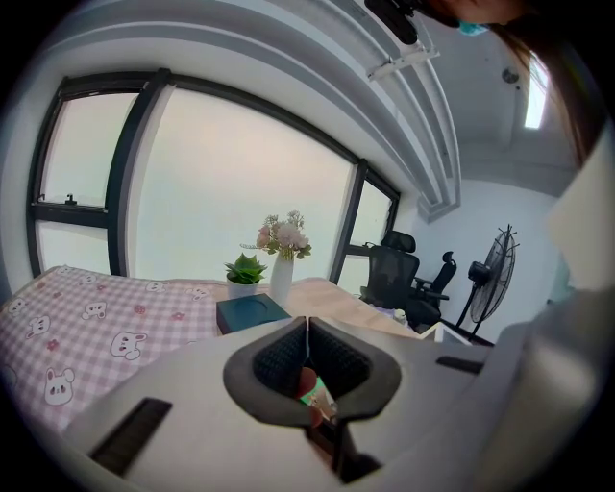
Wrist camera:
When the point at (374, 124) and the office chair at (408, 280) are compared by camera distance, the farther is the office chair at (408, 280).
Relative to the camera, the point at (365, 162) is deeper than the point at (234, 269) by 80.5 centimetres.
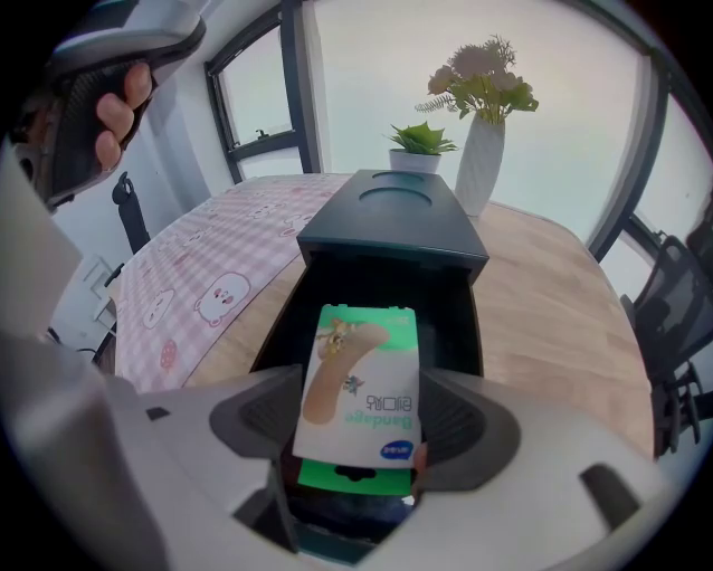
When the packet at (362, 369) and the point at (236, 260) are compared by camera distance, the farther is the point at (236, 260).
Relative to the camera, the point at (205, 285) is deeper than the point at (420, 380) by 11.7 centimetres.
